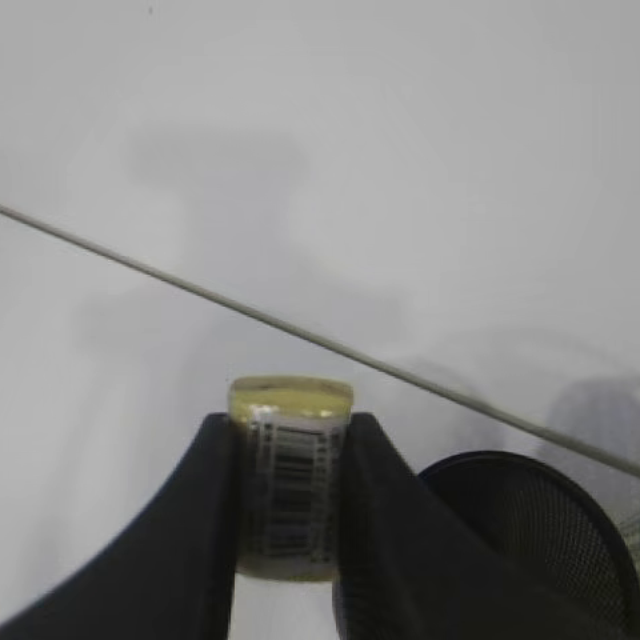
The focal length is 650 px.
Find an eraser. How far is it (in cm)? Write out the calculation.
Position in the image: (290, 478)
Edges: (290, 376), (290, 580)
Size in pixels = 580 - 376 = 204 px
Real size ~ 3.3 cm
Distance = focal length * real size / size in pixels = 650 * 3.3 / 204 = 10.5 cm
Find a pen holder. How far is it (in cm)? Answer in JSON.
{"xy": [536, 535], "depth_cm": 22.0}
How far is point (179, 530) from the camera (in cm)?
7.9
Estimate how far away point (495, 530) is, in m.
0.226
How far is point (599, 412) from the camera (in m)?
0.315
